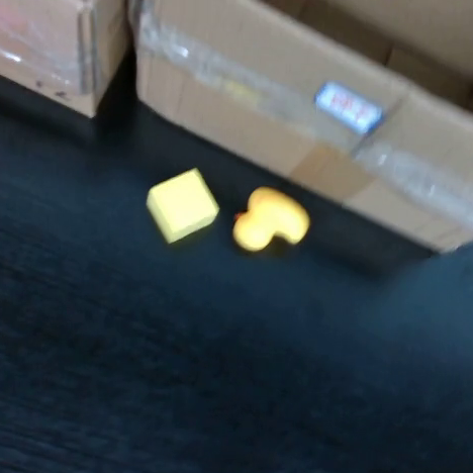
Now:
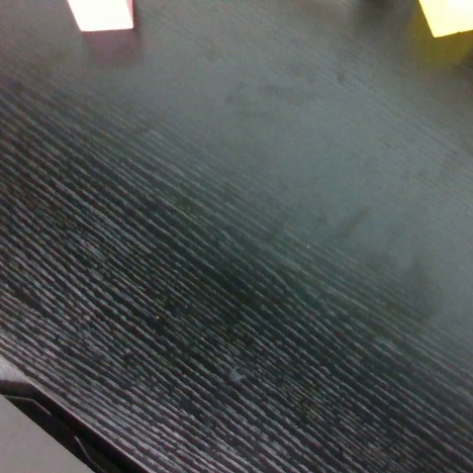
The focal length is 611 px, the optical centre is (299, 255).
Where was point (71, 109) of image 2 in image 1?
out of view
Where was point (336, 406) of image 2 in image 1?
out of view
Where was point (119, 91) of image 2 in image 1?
out of view
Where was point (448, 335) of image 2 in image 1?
out of view
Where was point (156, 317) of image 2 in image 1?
out of view
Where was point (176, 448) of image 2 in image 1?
out of view
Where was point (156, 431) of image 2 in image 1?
out of view
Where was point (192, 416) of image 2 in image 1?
out of view
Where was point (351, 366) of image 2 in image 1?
out of view
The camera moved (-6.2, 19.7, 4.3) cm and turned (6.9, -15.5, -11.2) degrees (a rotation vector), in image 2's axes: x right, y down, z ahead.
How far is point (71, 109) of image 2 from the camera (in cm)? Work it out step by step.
In image 1: out of view, so can't triangulate
Estimated depth ≈ 38.7 cm
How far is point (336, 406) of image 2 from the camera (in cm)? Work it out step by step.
In image 1: out of view, so can't triangulate
Estimated depth ≈ 34.8 cm
